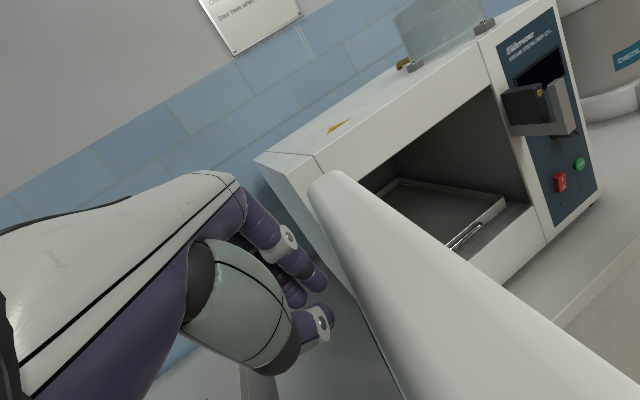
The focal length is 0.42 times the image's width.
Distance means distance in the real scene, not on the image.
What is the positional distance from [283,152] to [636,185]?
629 millimetres

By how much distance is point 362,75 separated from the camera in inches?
33.37

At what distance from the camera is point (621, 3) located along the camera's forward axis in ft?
1.933

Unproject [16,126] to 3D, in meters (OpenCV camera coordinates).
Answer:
(-0.669, -0.162, 0.621)

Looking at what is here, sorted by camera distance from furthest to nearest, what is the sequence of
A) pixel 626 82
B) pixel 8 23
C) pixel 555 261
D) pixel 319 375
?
pixel 626 82 → pixel 8 23 → pixel 319 375 → pixel 555 261

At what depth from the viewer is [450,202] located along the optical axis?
576mm

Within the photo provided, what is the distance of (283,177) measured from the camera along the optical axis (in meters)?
0.339

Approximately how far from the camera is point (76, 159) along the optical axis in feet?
2.180

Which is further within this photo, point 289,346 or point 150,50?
point 150,50

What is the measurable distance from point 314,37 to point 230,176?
31.33 inches

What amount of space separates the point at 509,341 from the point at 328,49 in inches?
34.29

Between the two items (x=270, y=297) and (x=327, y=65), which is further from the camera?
(x=327, y=65)

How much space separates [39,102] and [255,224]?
80.2cm

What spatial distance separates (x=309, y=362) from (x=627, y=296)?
0.568 m

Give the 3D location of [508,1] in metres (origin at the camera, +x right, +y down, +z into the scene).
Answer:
(0.645, -0.679, 0.964)

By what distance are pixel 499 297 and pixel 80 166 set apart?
862 mm

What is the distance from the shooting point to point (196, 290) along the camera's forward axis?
0.242 feet

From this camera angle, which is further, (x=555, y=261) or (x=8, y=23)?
(x=8, y=23)

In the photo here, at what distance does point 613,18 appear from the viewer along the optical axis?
0.600 meters

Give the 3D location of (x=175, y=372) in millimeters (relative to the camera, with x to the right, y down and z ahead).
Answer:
(-405, 483, 790)

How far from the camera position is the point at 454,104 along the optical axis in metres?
0.376

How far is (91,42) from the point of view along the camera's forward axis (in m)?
0.636

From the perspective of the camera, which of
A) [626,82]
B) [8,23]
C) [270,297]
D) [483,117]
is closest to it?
[270,297]
